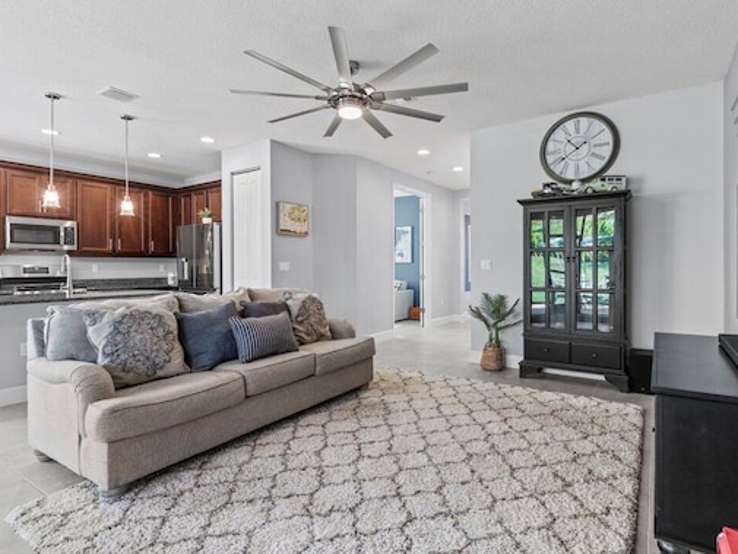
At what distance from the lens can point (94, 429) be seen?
2133mm

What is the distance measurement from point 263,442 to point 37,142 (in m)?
4.87

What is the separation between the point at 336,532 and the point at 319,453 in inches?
30.5

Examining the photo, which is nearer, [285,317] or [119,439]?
[119,439]

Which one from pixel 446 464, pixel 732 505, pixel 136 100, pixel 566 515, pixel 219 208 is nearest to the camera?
pixel 732 505

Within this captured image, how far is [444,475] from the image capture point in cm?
234

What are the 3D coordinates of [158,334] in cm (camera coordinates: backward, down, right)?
(-270, 34, -127)

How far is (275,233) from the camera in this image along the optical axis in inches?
210

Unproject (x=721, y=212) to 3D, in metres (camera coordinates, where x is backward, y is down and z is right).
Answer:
(-3.63, -0.54, 2.95)

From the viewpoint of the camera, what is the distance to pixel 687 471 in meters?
1.63

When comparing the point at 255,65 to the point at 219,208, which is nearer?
the point at 255,65

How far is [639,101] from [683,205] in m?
1.03

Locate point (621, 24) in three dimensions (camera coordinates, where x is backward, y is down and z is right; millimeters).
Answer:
(-2707, -1593, 1593)

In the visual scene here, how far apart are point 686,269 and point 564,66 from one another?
206 centimetres

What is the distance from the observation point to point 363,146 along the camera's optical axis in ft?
18.2

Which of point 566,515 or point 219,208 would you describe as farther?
point 219,208

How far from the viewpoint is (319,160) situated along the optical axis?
6.00 m

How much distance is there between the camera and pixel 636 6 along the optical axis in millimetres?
2514

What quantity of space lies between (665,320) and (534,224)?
142 centimetres

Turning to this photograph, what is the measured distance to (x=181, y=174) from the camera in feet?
23.6

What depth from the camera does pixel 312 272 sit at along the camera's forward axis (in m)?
5.97

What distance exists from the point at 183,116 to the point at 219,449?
10.8 ft

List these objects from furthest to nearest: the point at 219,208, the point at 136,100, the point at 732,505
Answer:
the point at 219,208, the point at 136,100, the point at 732,505
